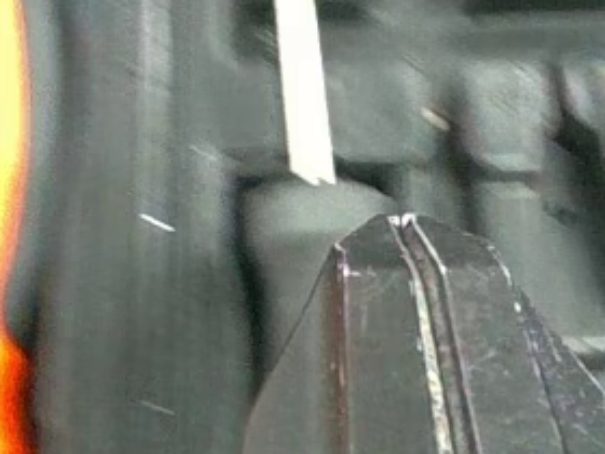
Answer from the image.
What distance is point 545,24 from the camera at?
Close to 16.6cm.
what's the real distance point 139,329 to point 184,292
About 0.8cm, straight-line.
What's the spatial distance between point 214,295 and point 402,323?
approx 5.9cm
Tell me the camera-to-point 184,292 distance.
The camera is 12.5cm from point 184,292.
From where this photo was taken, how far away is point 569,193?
14.2cm or so.
